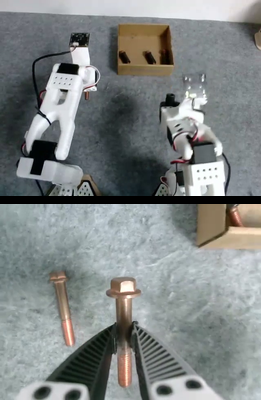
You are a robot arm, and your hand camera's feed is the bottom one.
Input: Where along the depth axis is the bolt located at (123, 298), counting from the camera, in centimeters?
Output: 10.6
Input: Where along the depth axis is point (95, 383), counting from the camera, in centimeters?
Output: 8.1
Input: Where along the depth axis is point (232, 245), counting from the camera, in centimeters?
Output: 17.3
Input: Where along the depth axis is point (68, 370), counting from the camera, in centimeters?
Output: 8.6
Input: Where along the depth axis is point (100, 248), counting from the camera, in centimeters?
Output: 18.1
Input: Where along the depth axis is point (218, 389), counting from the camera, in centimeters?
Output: 19.5
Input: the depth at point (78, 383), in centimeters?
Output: 8.2
